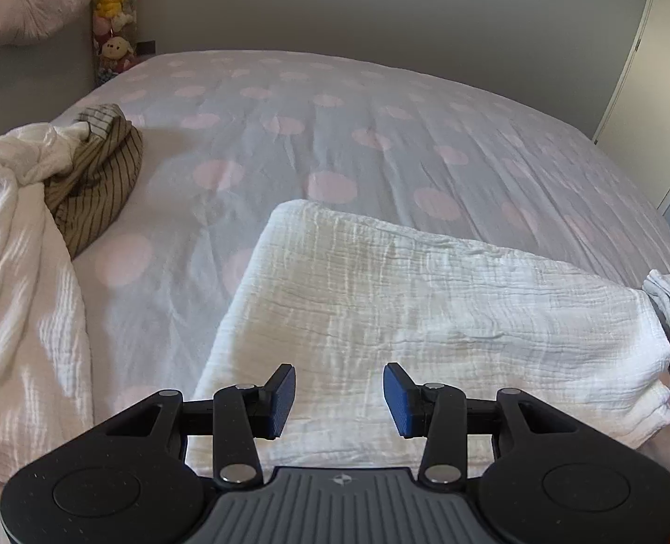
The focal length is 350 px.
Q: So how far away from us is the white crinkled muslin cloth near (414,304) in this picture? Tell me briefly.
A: From the lens, the white crinkled muslin cloth near (414,304) is about 31.0 cm away.
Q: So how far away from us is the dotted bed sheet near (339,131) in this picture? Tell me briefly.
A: From the lens, the dotted bed sheet near (339,131) is about 57.5 cm away.
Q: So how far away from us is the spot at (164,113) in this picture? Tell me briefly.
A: From the lens, the spot at (164,113) is about 56.2 cm away.
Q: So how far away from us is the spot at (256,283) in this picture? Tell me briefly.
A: From the lens, the spot at (256,283) is about 27.5 cm away.
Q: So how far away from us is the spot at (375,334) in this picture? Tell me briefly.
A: From the lens, the spot at (375,334) is about 28.1 cm away.
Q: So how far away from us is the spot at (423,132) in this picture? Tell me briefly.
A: From the lens, the spot at (423,132) is about 64.9 cm away.
